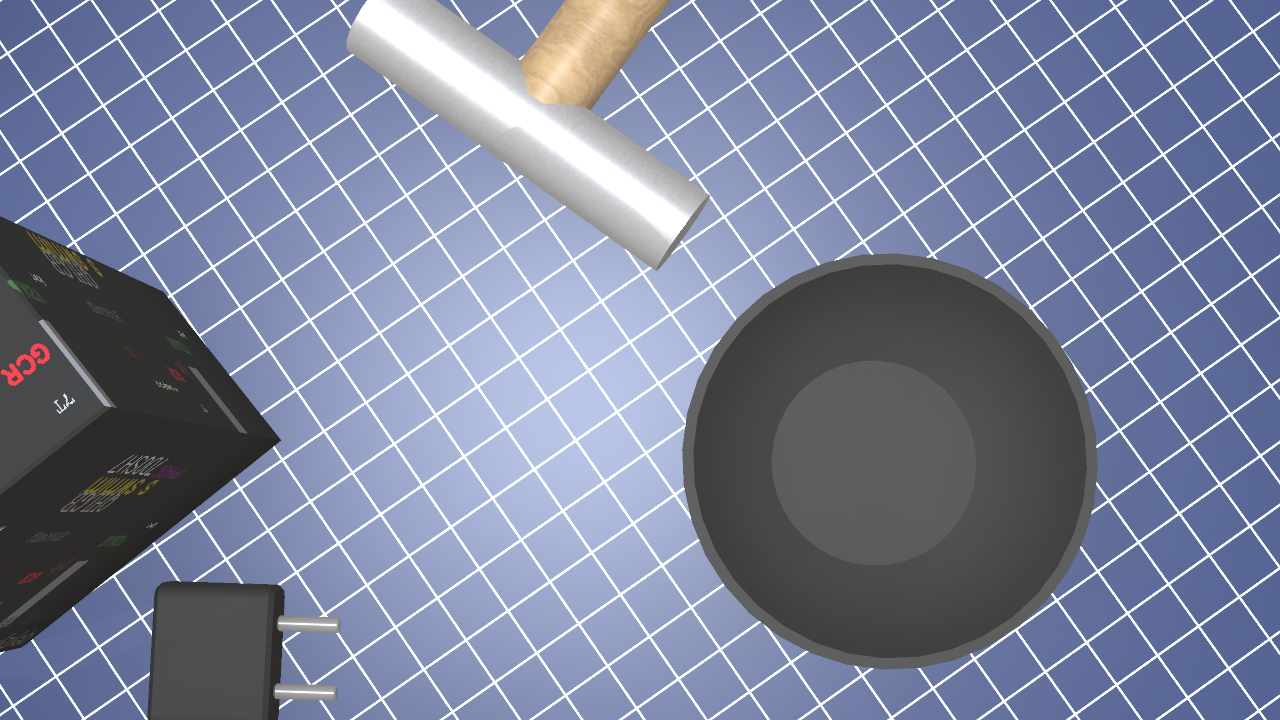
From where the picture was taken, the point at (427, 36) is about 488 millimeters away.
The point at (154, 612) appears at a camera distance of 483 millimeters.
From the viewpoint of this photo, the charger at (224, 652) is 481 millimeters away.
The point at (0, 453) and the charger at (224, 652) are 156 millimeters apart.
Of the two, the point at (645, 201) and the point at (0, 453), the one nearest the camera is the point at (0, 453).
